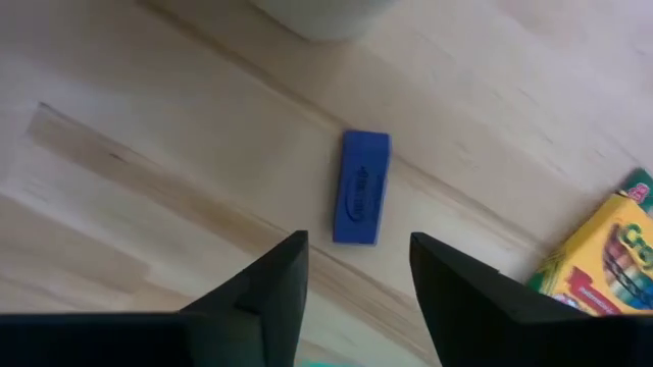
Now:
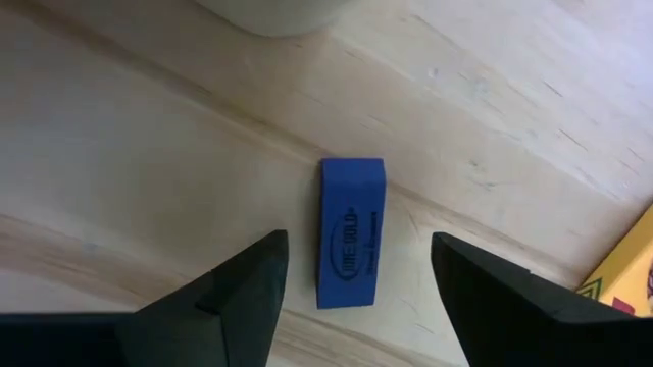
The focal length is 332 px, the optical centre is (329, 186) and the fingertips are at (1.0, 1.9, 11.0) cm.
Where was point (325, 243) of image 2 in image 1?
[342, 191]
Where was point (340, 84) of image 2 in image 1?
[362, 78]
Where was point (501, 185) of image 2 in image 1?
[482, 166]
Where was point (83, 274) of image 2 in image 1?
[165, 194]
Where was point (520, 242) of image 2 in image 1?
[498, 213]
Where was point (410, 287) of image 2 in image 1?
[405, 237]
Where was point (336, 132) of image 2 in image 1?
[356, 112]
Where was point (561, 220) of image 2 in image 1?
[533, 200]
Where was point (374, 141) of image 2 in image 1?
[385, 122]
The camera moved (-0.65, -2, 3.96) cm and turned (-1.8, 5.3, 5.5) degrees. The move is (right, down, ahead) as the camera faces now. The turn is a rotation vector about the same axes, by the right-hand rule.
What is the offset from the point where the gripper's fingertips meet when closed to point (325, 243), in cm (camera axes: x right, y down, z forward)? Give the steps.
Same point in image 1: (342, 191)
Lens distortion: small
With the camera's turn undone = (342, 191) rotated by (1.8, -5.3, -5.5) degrees = (311, 181)
Disparity in y = 181 − 243 = -62 px
Pixels from centre = 181 − 186 = -5 px
Depth = (focal length × move down − pixels from centre × move ahead) ÷ disparity = (332 × (-2) − (-5) × 3.96) ÷ (-62) = (-664 − (-19.8)) ÷ (-62) = -644.2 ÷ (-62) = 10.4 cm
Right of the camera = (x − centre x) × depth ÷ focal length = (325 − 329) × 10.4 ÷ 332 = -0.1 cm
Down from the camera = (y − centre y) × depth ÷ focal length = (243 − 186) × 10.4 ÷ 332 = 1.8 cm
From the fingertips = (right, down, depth) − fingertips = (-0.1, 1.8, 10.4) − (1.0, 1.9, 11.0) = (-1.1, -0.1, -0.6) cm
If I closed now, would that point be between the fingertips? yes
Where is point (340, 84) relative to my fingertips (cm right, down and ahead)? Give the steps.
Same point in image 1: (362, 78)
Lens distortion: small
With the camera's turn undone = (362, 78) rotated by (1.8, -5.3, -5.5) degrees = (320, 66)
Disparity in x = 320 − 340 = -20 px
Pixels from centre = 320 − 329 = -9 px
Depth = (focal length × move right − pixels from centre × move ahead) ÷ disparity = (332 × (-0.65) − (-9) × 3.96) ÷ (-20) = (-215.8 − (-35.64)) ÷ (-20) = -180.16 ÷ (-20) = 9.0 cm
Right of the camera = (x − centre x) × depth ÷ focal length = (340 − 329) × 9.0 ÷ 332 = 0.3 cm
Down from the camera = (y − centre y) × depth ÷ focal length = (84 − 186) × 9.0 ÷ 332 = -2.8 cm
From the fingertips = (right, down, depth) − fingertips = (0.3, -2.8, 9.0) − (1.0, 1.9, 11.0) = (-0.7, -4.7, -2.0) cm
If I closed now, would that point be between the fingertips? no
